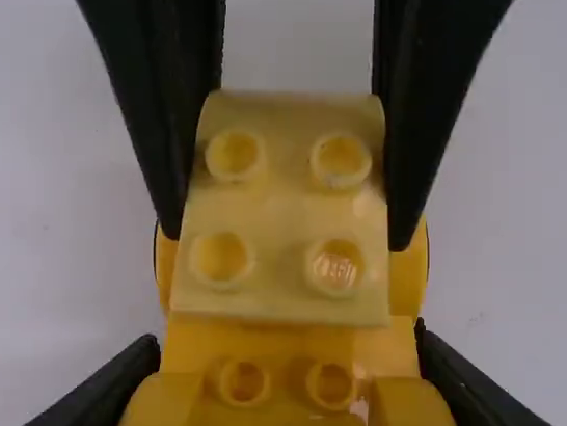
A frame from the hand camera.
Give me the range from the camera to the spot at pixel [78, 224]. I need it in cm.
13.7
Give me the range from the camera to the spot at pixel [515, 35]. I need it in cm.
16.4
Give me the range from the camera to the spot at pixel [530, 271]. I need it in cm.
13.5
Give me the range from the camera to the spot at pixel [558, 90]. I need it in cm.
15.6
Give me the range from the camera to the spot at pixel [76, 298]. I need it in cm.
13.0
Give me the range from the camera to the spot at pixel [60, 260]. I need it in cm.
13.3
